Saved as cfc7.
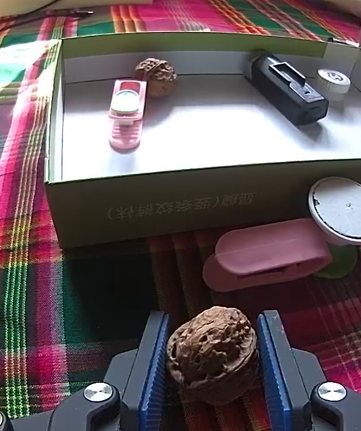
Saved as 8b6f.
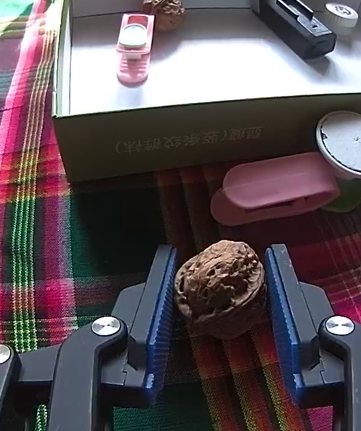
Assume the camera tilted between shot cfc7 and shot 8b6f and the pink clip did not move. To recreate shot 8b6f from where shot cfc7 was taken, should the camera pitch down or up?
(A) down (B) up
A
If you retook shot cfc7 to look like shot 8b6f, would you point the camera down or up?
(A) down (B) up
A
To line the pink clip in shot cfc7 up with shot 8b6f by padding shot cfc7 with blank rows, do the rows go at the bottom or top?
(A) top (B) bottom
B
